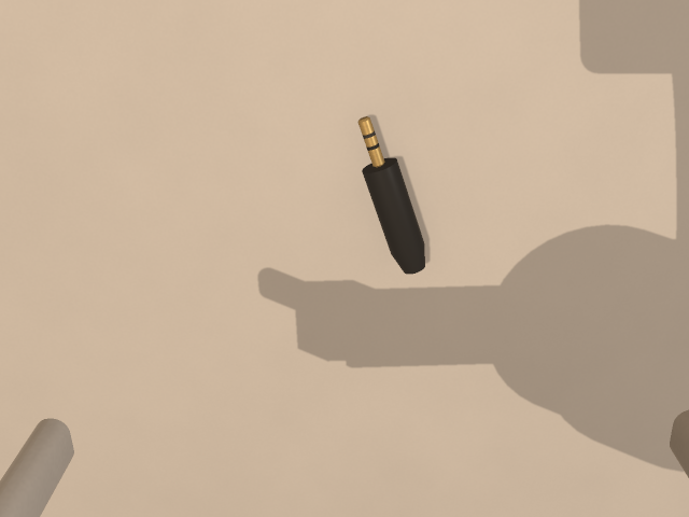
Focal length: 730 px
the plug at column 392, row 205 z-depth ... 201 millimeters.
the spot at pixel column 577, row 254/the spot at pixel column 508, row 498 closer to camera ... The spot at pixel column 577, row 254.
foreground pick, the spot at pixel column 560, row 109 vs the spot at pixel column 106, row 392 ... The spot at pixel column 560, row 109.
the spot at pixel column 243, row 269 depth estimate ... 220 millimeters.
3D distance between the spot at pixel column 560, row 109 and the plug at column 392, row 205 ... 54 millimeters.
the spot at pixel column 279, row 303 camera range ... 224 millimeters.
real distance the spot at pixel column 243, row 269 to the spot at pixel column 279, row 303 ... 15 millimeters.
